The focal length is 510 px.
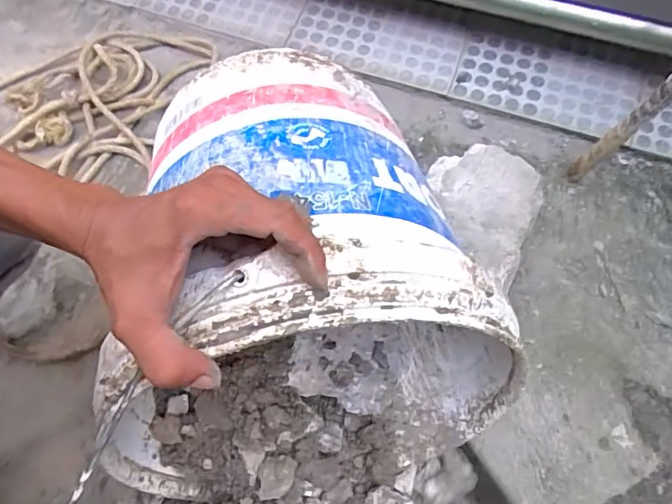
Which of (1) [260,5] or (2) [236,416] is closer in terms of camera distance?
(2) [236,416]

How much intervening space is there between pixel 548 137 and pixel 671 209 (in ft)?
0.670

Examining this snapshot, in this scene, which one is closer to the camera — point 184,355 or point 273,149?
point 184,355

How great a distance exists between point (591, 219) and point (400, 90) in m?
0.364

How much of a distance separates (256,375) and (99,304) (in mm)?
272

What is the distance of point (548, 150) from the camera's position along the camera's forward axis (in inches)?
31.05

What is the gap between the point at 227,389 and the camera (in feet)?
1.372

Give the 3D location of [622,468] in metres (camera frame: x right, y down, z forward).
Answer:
(0.298, 0.225, 0.530)

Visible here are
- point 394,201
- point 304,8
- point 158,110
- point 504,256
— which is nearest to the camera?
point 394,201

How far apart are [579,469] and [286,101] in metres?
0.469

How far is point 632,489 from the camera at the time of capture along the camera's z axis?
517 millimetres

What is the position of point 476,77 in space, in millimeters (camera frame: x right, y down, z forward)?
(232, -287, 831)

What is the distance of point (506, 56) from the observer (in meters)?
0.831

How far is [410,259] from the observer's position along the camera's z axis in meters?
0.300

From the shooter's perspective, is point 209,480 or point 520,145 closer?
point 209,480

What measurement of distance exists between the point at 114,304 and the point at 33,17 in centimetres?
94.7

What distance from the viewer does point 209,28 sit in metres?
0.929

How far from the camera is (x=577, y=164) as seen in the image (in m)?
0.722

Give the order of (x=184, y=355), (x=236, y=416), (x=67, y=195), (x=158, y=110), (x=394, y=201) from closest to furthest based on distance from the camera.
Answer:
(x=184, y=355) → (x=67, y=195) → (x=394, y=201) → (x=236, y=416) → (x=158, y=110)

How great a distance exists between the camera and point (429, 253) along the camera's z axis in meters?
0.310

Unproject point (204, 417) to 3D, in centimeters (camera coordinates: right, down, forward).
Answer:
(-10.9, 13.7, 42.8)

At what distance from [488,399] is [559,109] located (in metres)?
0.552

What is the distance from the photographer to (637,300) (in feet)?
2.103
